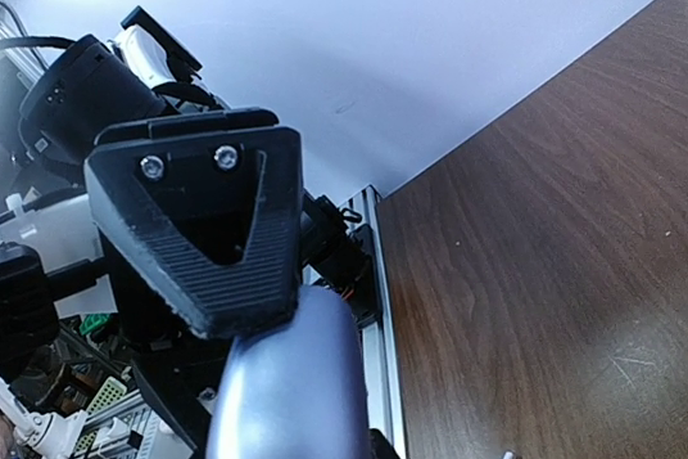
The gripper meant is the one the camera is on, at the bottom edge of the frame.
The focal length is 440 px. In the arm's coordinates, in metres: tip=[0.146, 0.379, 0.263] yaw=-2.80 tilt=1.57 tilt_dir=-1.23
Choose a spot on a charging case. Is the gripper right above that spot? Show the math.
Charging case: pixel (286, 413)
Going straight down, the gripper lands: below the picture
Error right in the picture ~ 0.019 m
Error up in the picture ~ -0.013 m (measured in the arm's xy plane; from this camera angle, the point appears above the landing spot)
Picture right, in the arm's axes = (cos(yaw), sin(yaw)) = (cos(-2.80), sin(-2.80)) = (-0.942, -0.335)
Picture up, in the arm's axes = (-sin(yaw), cos(yaw)) = (0.335, -0.942)
Move = error right * picture right + error up * picture up = 0.019 * (-0.942, -0.335) + (-0.013) * (0.335, -0.942) = (-0.022, 0.006) m
New position = tip + move = (0.146, 0.379) + (-0.022, 0.006) = (0.124, 0.385) m
Distance to move = sqrt((-0.022)**2 + 0.006**2) = 0.023 m
Lined up (within 0.02 m)? 0.023 >= 0.02, so no
